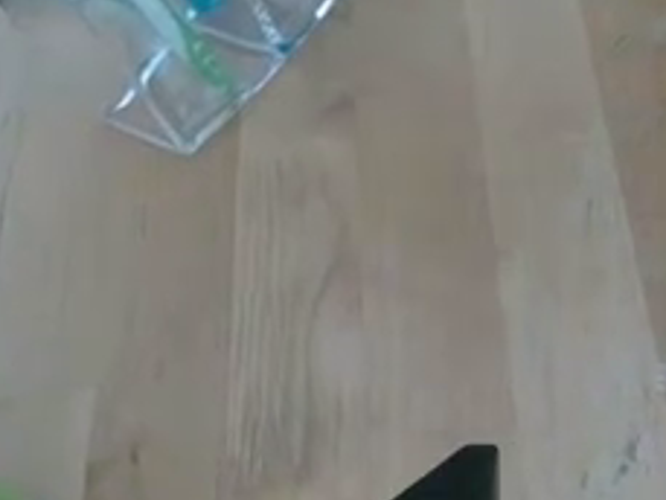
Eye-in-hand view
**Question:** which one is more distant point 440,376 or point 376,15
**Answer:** point 376,15

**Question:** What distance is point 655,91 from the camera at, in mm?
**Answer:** 333 mm

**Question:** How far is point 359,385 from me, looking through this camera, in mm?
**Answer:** 309 mm

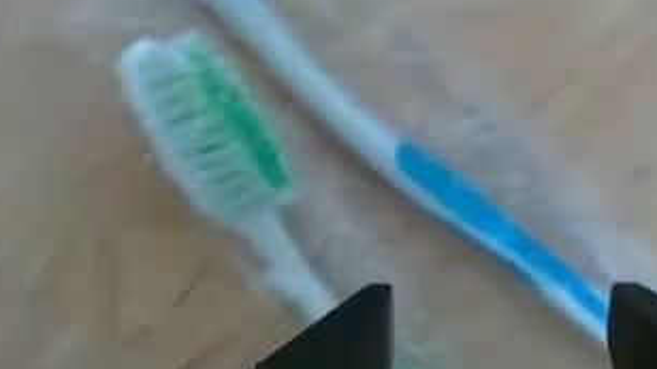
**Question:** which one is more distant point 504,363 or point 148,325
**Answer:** point 504,363

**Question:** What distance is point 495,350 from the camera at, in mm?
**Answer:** 141 mm

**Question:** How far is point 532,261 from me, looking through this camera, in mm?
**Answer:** 135 mm

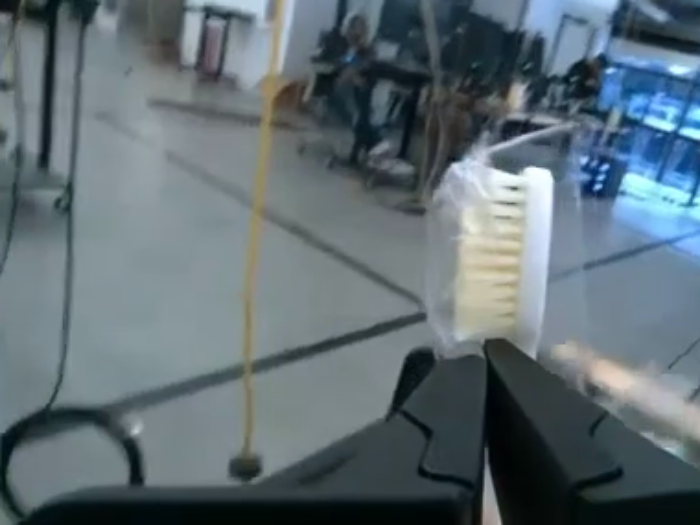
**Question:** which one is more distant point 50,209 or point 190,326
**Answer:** point 50,209

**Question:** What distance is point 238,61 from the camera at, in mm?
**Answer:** 5817 mm

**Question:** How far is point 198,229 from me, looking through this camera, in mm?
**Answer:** 3128 mm

